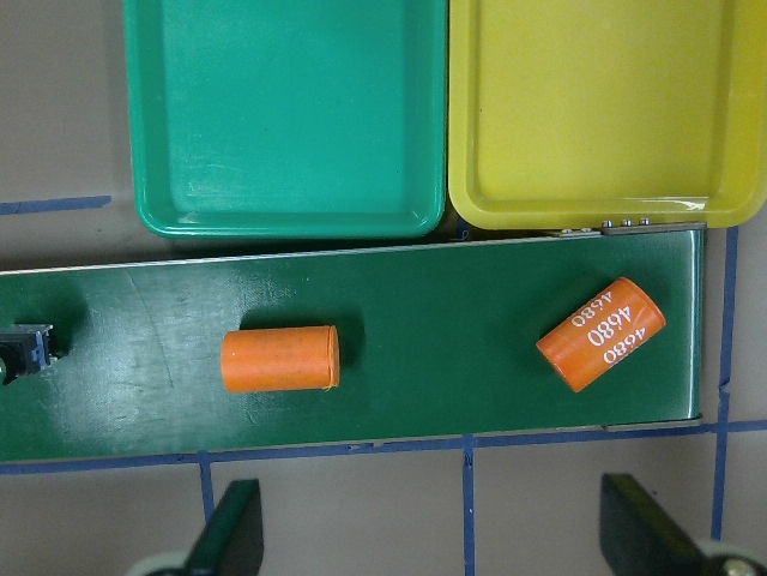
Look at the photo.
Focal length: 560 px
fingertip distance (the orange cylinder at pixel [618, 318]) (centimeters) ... 29
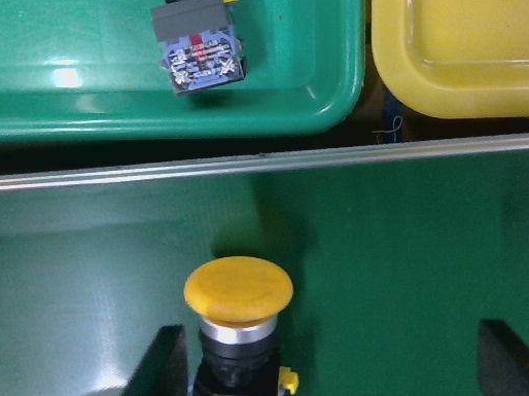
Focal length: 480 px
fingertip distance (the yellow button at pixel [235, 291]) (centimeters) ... 3
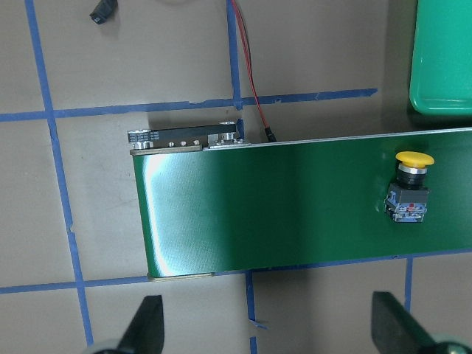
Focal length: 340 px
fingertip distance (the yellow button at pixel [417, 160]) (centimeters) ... 30
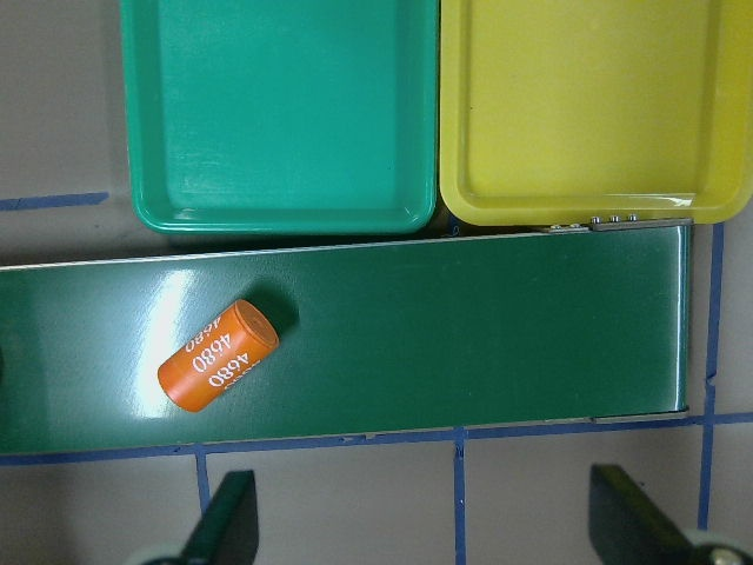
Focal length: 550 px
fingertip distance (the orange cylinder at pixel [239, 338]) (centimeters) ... 26
